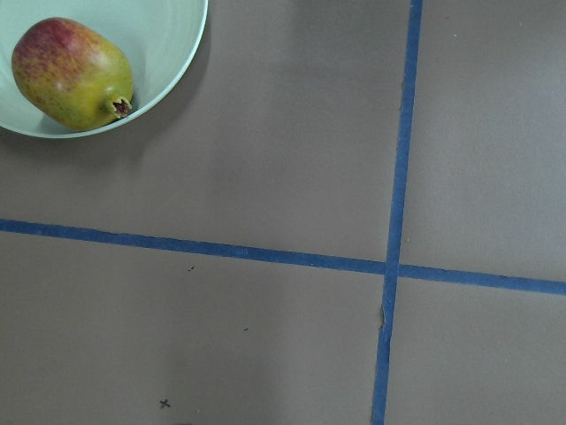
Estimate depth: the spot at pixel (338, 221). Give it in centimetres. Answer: 33.2 cm.
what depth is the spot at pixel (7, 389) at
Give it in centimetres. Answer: 33.0 cm.
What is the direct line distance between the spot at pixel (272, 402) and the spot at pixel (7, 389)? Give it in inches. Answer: 8.5 in.
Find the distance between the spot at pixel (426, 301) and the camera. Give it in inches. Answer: 12.8 in.
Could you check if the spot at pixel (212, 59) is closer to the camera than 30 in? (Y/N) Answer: Y.
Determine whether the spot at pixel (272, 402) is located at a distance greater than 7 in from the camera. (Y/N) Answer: Y.
